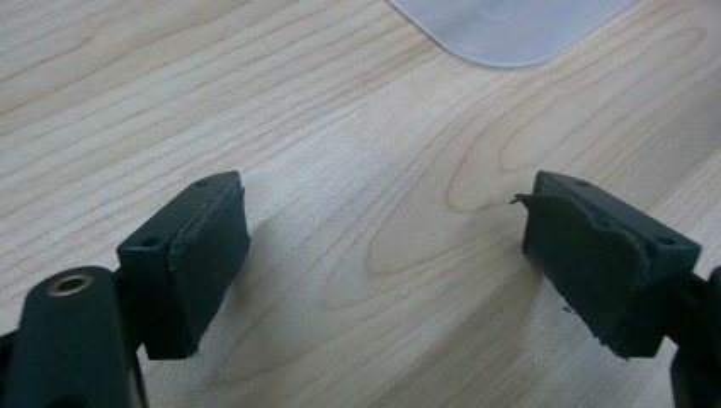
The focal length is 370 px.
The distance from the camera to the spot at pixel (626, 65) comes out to 13 cm.
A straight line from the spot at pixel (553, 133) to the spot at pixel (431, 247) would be 6 cm long.
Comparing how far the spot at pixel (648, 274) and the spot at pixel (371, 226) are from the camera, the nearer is the spot at pixel (648, 274).
